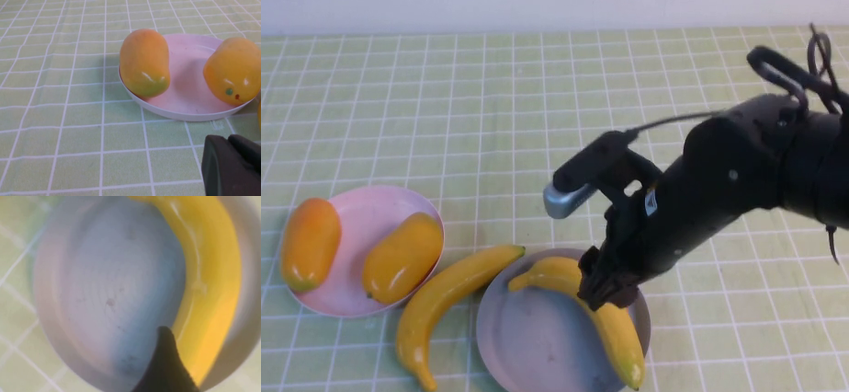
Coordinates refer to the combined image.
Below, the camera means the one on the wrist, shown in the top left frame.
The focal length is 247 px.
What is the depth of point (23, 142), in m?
0.276
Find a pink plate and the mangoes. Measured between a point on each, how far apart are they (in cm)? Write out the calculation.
Pink plate: at (187, 94), depth ≈ 32.4 cm
Mangoes: at (144, 61), depth ≈ 28.4 cm
Difference across the image ≈ 6.9 cm
Depth difference = 32.4 − 28.4 = 4.0 cm
Total distance = √(difference across the image² + depth difference²) = √(6.9² + 4.0²) = 8.0 cm
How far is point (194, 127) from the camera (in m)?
0.284
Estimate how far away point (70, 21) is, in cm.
50.7
